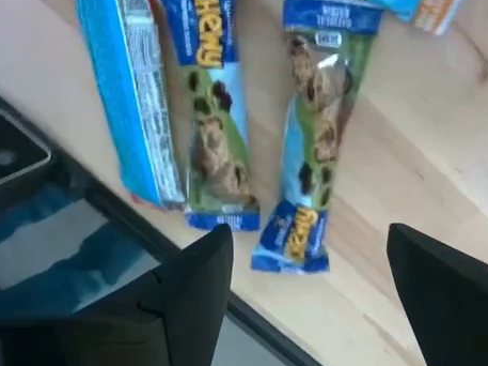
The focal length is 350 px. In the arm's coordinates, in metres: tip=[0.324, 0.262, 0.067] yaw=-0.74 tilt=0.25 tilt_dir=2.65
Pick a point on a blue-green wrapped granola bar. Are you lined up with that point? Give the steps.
Blue-green wrapped granola bar: pixel (313, 153)
Going straight down, the gripper lands at: (338, 176)
Gap right in the picture ≈ -0.011 m
Gap up in the picture ≈ 0.012 m
Picture right, in the arm's axes = (cos(yaw), sin(yaw)) = (cos(-0.74), sin(-0.74)) = (0.738, -0.674)
Picture up, in the arm's axes = (-sin(yaw), cos(yaw)) = (0.674, 0.738)
Move = gap right · picture right + gap up · picture up = -0.011 · (0.738, -0.674) + 0.012 · (0.674, 0.738) = (0.000, 0.016) m
Target = tip + move = (0.324, 0.262) + (0.000, 0.016) = (0.324, 0.278) m
Distance to move = √(0.000² + 0.016²) = 0.016 m
Lined up (within 0.02 m)? 0.016 < 0.02, so yes
